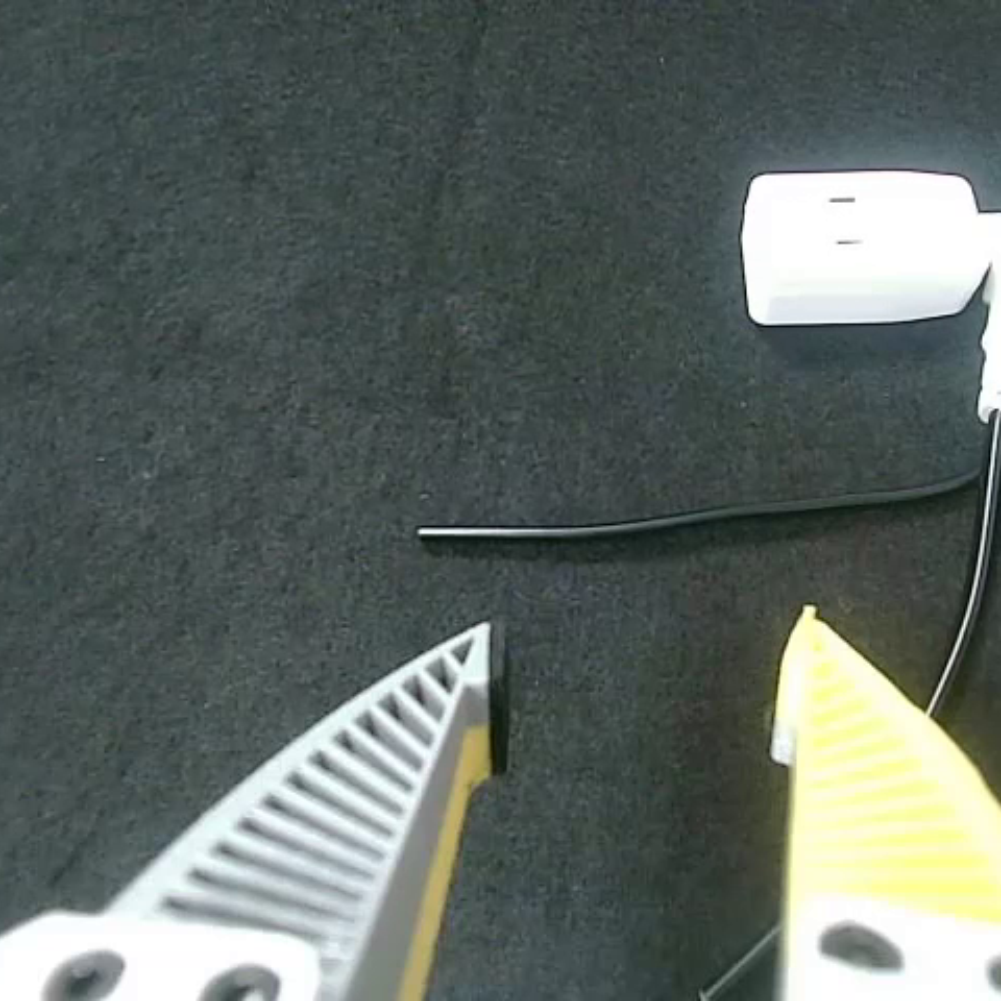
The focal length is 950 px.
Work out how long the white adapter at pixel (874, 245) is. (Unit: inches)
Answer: 2
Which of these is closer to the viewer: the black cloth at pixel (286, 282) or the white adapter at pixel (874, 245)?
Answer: white adapter
